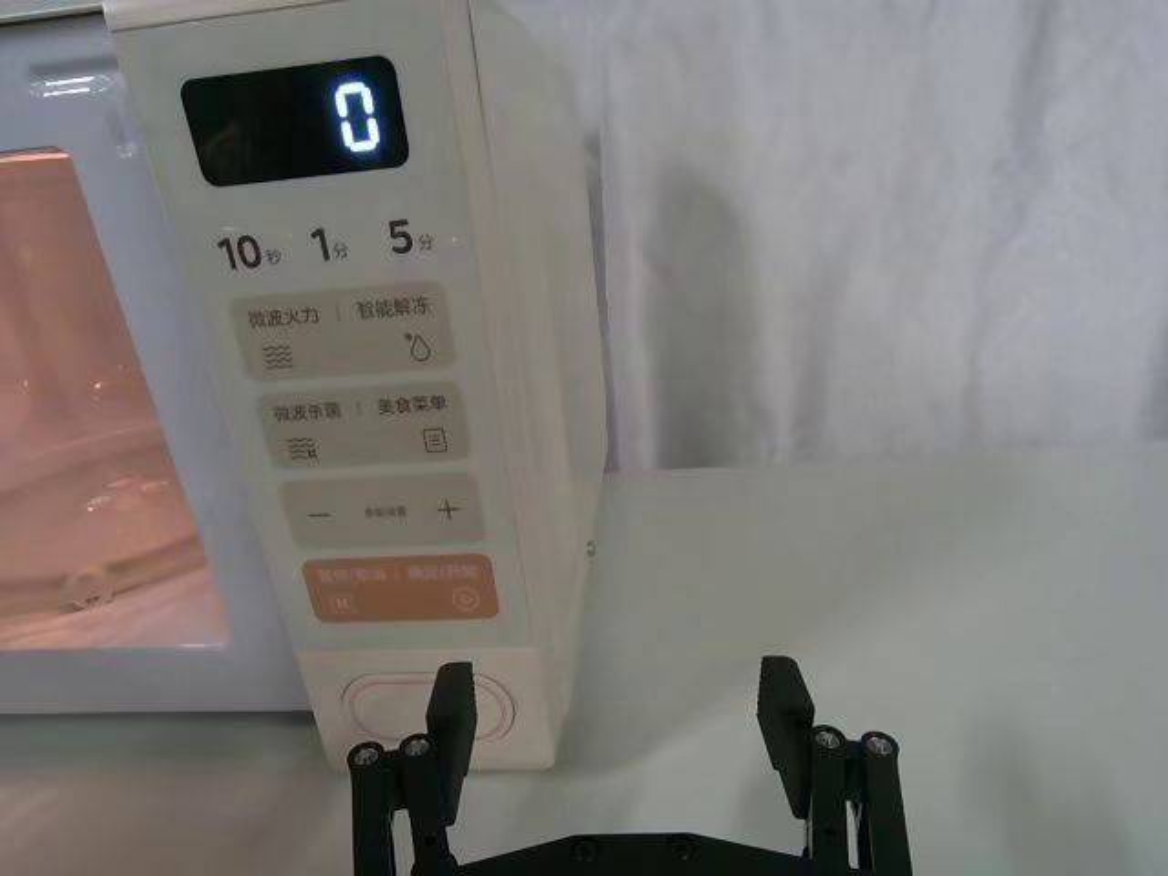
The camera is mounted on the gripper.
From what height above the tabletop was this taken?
about 209 mm

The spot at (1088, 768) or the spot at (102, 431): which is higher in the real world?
the spot at (102, 431)

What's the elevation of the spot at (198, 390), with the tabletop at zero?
about 156 mm

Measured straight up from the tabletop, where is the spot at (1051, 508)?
about 0 mm

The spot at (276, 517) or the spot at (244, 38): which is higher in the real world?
the spot at (244, 38)

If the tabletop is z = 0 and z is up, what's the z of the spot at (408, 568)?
about 97 mm

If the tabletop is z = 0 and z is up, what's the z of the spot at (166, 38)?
about 240 mm

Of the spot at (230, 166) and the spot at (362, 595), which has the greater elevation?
the spot at (230, 166)

